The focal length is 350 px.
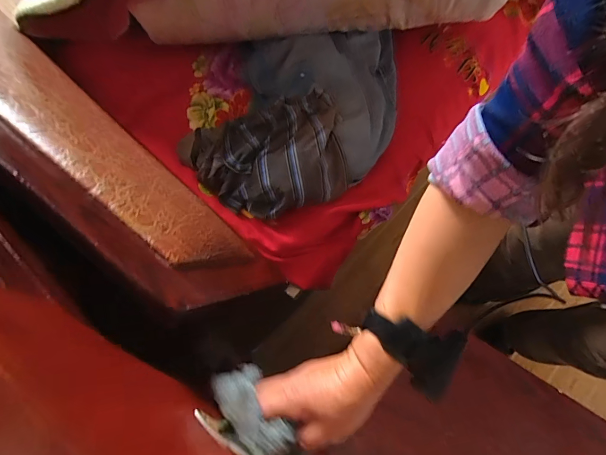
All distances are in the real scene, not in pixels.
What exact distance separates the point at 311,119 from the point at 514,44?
1.714 ft

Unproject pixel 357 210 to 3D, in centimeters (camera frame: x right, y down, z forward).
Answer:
(10.2, -3.1, 65.4)

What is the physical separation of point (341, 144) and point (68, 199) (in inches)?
17.49

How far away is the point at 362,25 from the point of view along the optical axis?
70.0cm

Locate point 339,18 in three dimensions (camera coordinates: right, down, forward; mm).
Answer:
(71, -401, 677)

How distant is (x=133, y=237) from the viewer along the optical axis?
37.0 centimetres

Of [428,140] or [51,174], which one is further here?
[428,140]

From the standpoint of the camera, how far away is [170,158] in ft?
2.845

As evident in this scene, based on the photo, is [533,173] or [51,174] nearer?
[533,173]

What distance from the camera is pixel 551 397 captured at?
0.551 m

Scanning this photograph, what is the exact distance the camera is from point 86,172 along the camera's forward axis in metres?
0.391

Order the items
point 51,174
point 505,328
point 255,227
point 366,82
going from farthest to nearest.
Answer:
point 505,328, point 366,82, point 255,227, point 51,174

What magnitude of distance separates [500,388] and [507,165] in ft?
1.471

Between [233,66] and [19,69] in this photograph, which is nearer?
[19,69]

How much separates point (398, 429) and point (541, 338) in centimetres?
45.8

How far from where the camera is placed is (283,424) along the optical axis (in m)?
0.329

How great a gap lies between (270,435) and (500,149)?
30.9 cm

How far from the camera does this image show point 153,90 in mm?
797

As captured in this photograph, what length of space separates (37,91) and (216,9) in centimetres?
35.9

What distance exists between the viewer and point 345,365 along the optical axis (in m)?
0.348

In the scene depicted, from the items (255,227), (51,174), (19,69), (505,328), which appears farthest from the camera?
(505,328)

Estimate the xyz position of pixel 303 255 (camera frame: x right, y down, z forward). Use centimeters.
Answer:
(0.2, 5.1, 65.2)

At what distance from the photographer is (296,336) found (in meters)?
0.963
